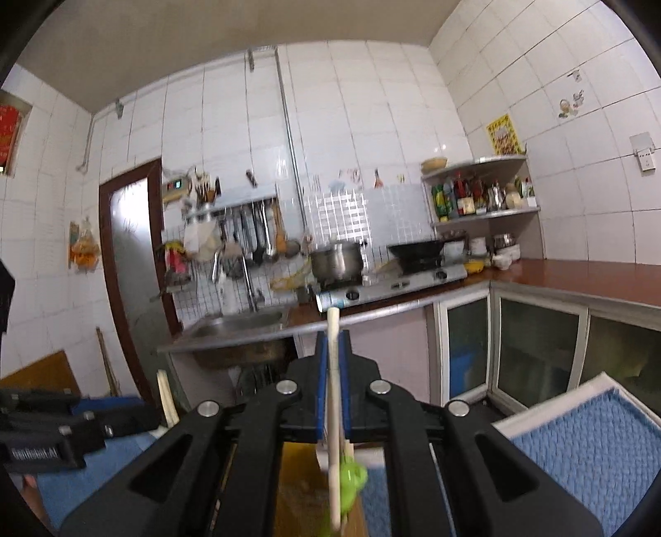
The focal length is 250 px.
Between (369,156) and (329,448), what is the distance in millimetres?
1667

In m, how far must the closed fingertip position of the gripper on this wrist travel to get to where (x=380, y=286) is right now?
0.938

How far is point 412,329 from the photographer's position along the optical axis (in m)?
1.058

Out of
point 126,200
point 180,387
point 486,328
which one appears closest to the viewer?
point 180,387

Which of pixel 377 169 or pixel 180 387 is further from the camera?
pixel 377 169

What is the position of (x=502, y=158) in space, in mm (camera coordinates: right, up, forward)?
(999, 655, 1124)

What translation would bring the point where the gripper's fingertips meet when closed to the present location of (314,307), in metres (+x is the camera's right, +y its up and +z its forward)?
(-0.082, -0.136, 1.085)

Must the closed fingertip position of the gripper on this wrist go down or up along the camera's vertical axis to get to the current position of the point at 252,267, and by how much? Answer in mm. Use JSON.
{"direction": "up", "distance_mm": 59}

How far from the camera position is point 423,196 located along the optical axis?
5.207 ft

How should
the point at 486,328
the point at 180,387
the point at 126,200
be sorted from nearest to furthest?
1. the point at 180,387
2. the point at 486,328
3. the point at 126,200

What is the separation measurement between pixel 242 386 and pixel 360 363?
62.44 inches

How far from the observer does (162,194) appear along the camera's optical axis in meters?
1.360

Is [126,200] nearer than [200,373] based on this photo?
No

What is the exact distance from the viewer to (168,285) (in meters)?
1.253

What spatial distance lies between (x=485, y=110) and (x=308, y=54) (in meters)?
1.388

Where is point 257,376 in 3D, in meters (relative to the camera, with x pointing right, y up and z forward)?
(-0.411, -0.589, 1.297)

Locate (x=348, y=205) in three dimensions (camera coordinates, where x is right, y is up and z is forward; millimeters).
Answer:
(106, 407, 1523)

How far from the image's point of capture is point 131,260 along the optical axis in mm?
1402

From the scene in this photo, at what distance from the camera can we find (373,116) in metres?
1.515

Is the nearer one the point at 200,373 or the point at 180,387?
the point at 180,387

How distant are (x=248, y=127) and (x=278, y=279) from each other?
102.8 cm

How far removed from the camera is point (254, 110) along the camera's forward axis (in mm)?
1416

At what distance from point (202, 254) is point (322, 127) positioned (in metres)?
1.095

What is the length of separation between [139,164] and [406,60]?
2.264m

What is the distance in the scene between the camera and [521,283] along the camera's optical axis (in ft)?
2.763

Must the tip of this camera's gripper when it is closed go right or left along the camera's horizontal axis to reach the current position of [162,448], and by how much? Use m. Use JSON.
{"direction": "left", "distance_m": 0.047}

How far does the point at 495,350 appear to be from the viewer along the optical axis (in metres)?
1.019
